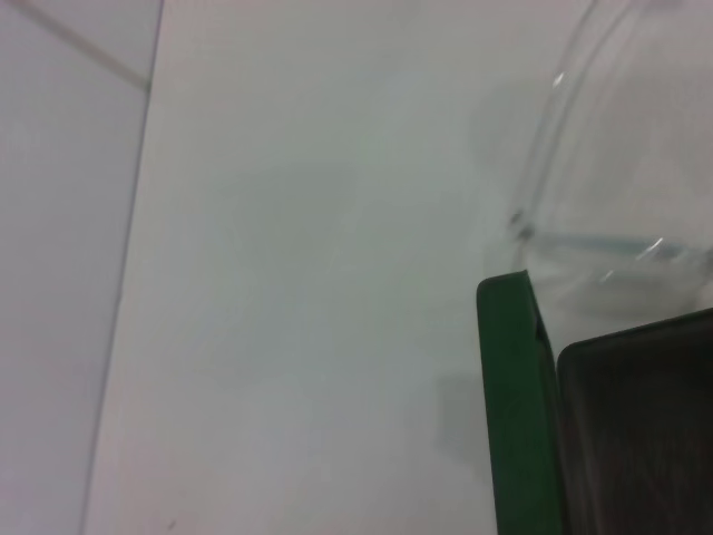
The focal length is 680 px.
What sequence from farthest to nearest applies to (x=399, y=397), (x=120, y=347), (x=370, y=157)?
1. (x=120, y=347)
2. (x=370, y=157)
3. (x=399, y=397)

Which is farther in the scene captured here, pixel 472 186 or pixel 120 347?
pixel 120 347

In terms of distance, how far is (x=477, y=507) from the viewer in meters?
0.27

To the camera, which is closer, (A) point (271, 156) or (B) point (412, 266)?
(B) point (412, 266)

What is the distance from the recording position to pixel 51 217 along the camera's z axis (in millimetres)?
384

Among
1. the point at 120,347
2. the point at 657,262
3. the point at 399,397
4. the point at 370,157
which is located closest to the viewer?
the point at 657,262

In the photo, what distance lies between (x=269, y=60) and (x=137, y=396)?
0.695ft

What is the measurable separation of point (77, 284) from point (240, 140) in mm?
126

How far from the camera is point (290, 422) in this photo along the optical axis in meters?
0.33

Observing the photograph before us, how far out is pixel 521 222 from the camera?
0.964ft

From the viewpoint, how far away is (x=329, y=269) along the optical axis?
1.125ft

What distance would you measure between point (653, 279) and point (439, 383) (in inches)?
3.75

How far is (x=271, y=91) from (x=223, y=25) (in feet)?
0.25

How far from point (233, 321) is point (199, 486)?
0.09 meters

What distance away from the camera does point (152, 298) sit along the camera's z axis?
0.41m

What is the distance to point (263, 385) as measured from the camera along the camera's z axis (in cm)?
34.5

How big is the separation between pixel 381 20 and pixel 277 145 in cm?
8.8

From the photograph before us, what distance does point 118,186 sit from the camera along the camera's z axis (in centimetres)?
42.8

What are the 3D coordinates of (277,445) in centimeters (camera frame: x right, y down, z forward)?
(-3.4, 8.5, 33.0)

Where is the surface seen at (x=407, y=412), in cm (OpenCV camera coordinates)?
(2.6, 6.2, 29.8)

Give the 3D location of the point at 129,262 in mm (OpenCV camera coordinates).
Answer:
(-137, -5, 425)

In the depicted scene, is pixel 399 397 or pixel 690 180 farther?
pixel 399 397

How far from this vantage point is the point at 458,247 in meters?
0.31
